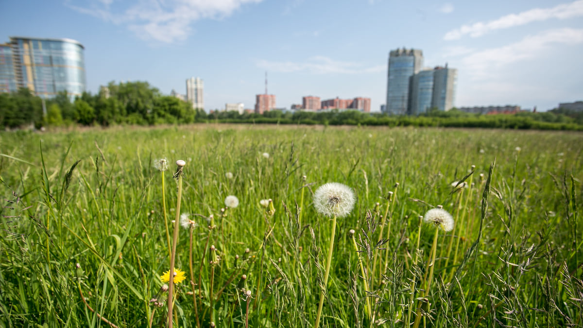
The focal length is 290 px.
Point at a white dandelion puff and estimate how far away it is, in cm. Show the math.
Location: (334, 199)
Edge pixels: (314, 198), (355, 200)
Apparent size = sqrt((355 - 314)^2 + (200 - 198)^2) = 41 px
Actual size: about 5.1 cm
Depth = focal length * actual size / apparent size = 290 * 5.1 / 41 = 36.1 cm
